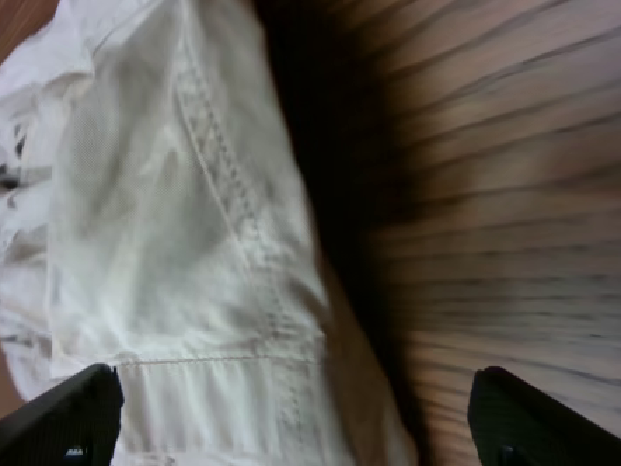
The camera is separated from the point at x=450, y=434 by 17.4 cm.
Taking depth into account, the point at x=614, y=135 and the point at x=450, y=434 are 12.0 cm apart.
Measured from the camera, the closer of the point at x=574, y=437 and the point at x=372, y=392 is the point at x=574, y=437.
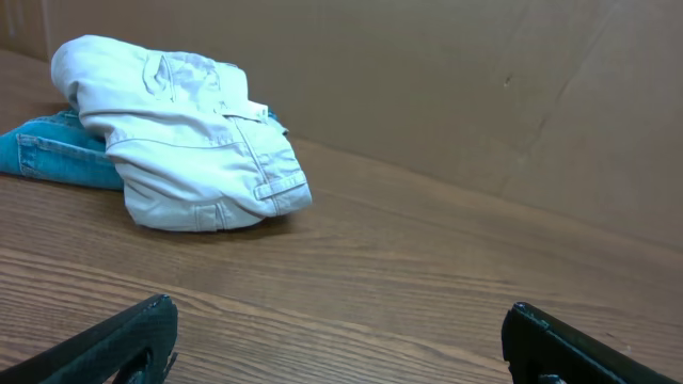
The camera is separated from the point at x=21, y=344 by 21.6 cm.
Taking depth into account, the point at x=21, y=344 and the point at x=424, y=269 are 35.3 cm apart.
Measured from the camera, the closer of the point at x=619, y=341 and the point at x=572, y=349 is the point at x=572, y=349.
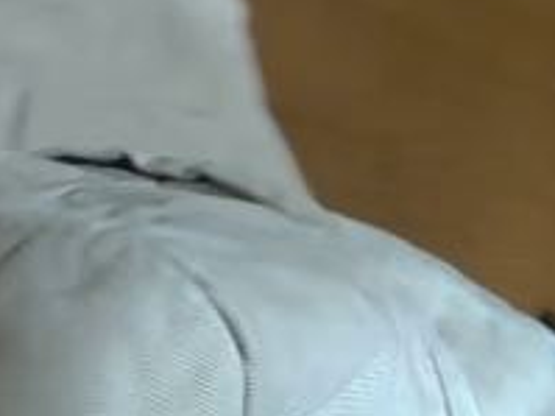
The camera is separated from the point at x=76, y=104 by 46.1 cm.
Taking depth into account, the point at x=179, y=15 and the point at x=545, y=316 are 39.8 cm apart.
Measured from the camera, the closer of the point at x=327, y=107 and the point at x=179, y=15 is the point at x=179, y=15.
